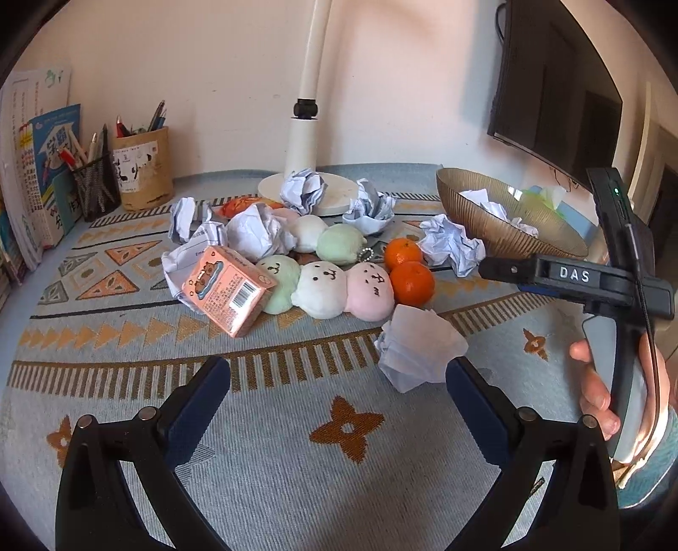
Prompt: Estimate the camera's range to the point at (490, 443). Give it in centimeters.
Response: I'd say 6.0 centimeters.

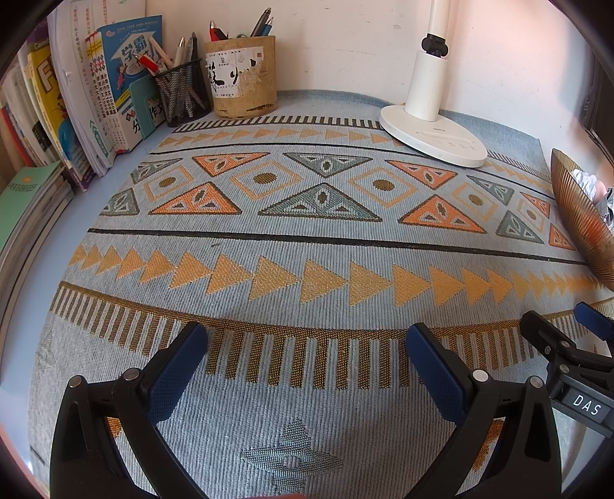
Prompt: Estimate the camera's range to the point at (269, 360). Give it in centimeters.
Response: I'd say 10.5 centimeters.

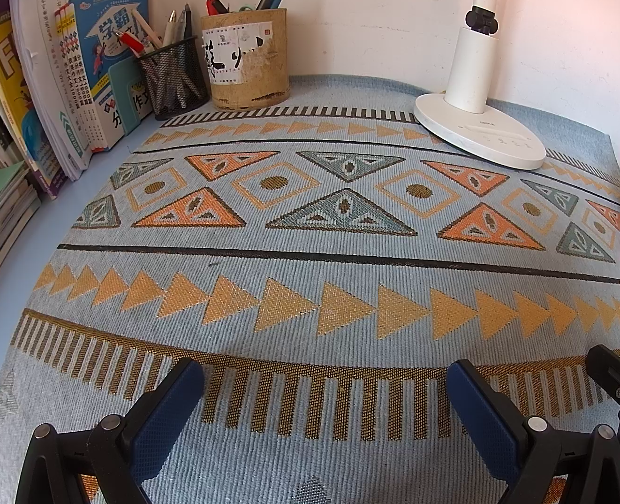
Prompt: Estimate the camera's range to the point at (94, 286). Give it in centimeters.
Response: I'd say 14.2 centimeters.

